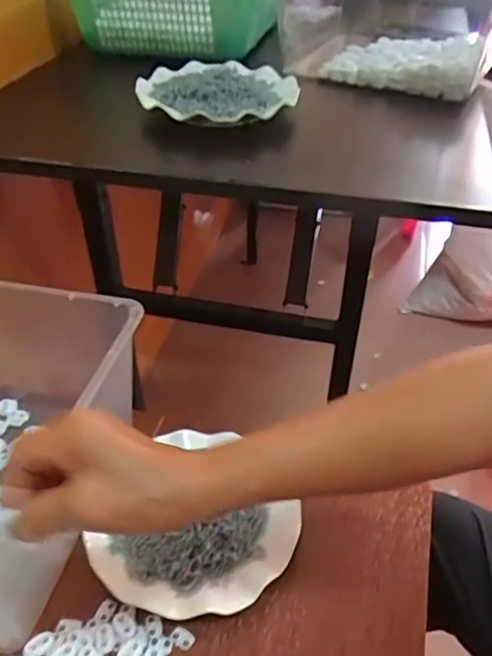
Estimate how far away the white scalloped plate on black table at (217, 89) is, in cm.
64.8
